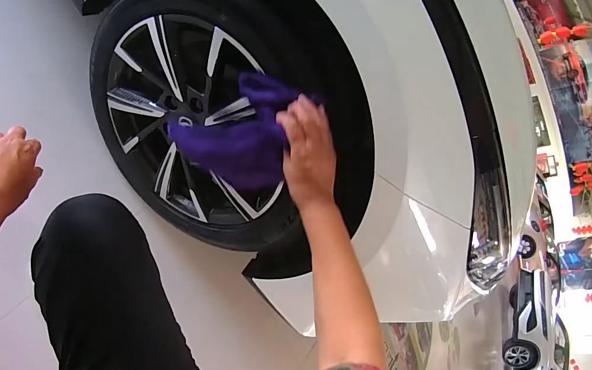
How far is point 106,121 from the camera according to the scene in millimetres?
798

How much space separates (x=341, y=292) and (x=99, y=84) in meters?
0.688

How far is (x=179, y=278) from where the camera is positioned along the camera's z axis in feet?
3.289

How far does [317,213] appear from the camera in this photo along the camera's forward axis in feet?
1.716

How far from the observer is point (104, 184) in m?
0.956

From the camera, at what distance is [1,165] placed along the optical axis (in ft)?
0.779

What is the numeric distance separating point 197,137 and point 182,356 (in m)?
0.360

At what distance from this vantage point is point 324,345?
1.446 ft

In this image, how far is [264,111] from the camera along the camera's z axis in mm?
556

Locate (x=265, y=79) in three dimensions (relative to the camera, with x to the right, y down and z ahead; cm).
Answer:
(-3.9, -16.3, 55.1)

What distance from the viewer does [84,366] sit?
0.360m

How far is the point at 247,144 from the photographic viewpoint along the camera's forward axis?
1.920ft

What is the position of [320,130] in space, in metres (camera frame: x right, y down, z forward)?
(0.037, -0.078, 0.527)

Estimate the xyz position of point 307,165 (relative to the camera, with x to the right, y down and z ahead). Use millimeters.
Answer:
(17, -28, 517)
